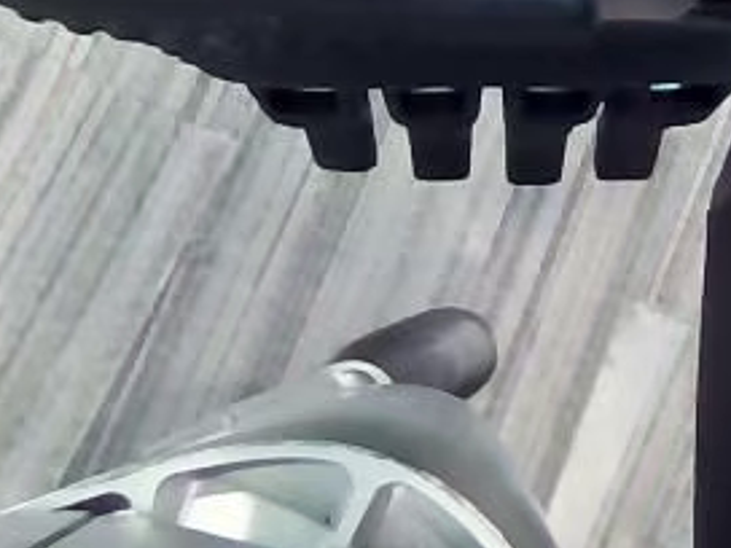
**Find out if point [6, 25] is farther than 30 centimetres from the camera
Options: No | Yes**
Yes

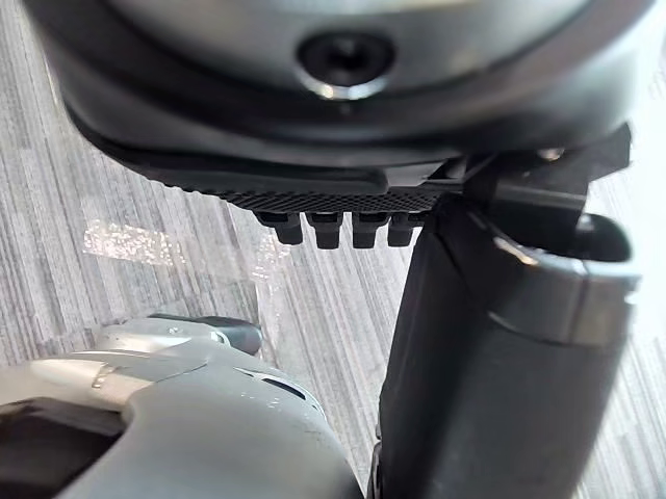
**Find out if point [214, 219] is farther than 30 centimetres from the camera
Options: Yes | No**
Yes

